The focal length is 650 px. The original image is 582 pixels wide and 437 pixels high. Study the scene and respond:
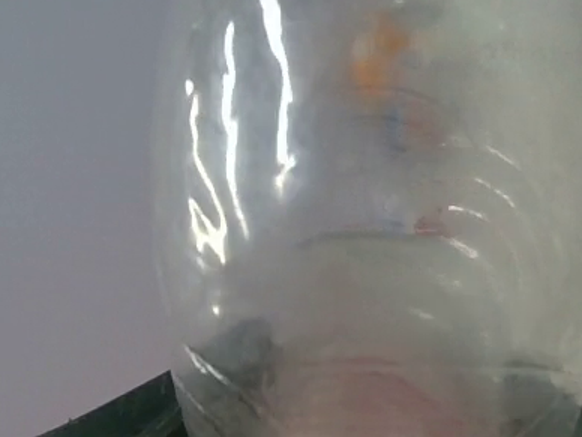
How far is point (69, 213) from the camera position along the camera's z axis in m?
0.704

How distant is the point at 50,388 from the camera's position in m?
0.698

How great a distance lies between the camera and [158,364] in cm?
71.1

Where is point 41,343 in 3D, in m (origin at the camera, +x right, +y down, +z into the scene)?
(-0.250, 0.128, 0.696)

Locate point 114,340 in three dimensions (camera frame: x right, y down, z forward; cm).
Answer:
(-18.0, 12.8, 70.6)

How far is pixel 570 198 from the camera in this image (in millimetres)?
390

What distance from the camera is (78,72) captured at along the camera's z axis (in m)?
0.704

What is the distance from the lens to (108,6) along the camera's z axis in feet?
2.329

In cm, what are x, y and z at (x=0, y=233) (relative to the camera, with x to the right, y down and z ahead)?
(-28.5, 1.7, 69.7)

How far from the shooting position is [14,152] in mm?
699

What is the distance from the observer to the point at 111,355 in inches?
27.80

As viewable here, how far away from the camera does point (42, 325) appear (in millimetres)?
697

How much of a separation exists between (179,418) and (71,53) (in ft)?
2.215
